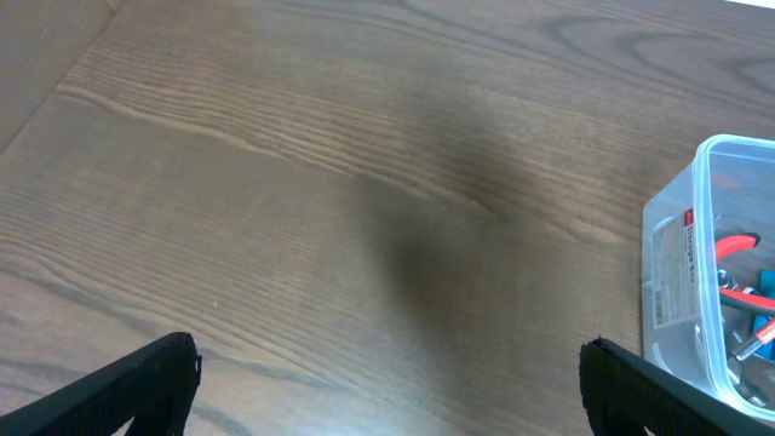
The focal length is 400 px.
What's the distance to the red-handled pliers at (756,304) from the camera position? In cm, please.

29.7

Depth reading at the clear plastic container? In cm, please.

32.6

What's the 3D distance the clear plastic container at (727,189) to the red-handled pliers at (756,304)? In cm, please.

9.5

